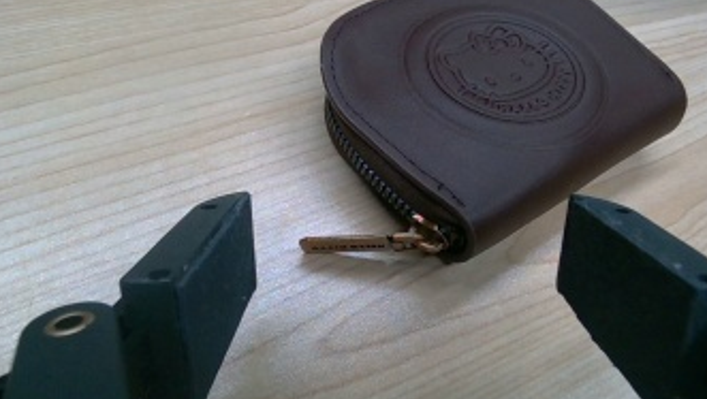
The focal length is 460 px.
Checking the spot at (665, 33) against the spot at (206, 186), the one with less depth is the spot at (206, 186).
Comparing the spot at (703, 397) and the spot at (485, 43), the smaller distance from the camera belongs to the spot at (703, 397).
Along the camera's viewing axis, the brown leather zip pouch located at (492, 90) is 14 centimeters out.
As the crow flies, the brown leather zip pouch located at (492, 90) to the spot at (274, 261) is 8 centimeters.
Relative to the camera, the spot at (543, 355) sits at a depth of 12 centimeters.
